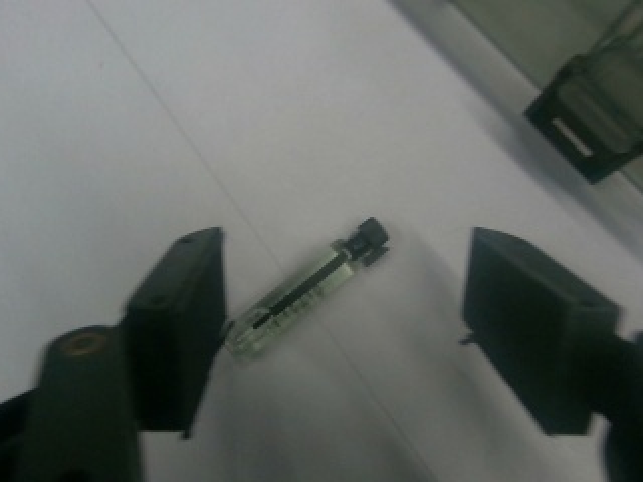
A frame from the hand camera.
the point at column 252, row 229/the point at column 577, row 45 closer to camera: point at column 577, row 45
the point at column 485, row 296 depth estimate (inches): 3.5
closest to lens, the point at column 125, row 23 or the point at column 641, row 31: point at column 641, row 31
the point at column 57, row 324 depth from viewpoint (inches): 4.9
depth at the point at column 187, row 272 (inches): 3.0
